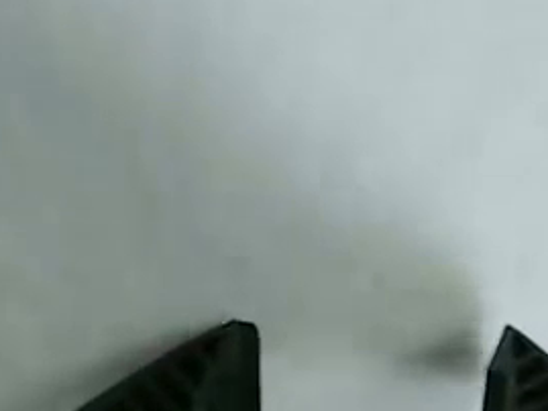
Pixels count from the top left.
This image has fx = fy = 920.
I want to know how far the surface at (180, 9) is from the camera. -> 4.7 in
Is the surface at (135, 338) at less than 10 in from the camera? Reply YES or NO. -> YES
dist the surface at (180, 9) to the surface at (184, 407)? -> 2.0 in
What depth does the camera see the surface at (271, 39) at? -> 4.8 in
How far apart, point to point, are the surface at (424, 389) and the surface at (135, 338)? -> 1.6 in
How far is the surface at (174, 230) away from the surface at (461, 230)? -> 1.6 in
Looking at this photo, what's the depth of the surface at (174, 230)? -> 4.9 in
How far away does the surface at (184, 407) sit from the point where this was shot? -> 4.4 in
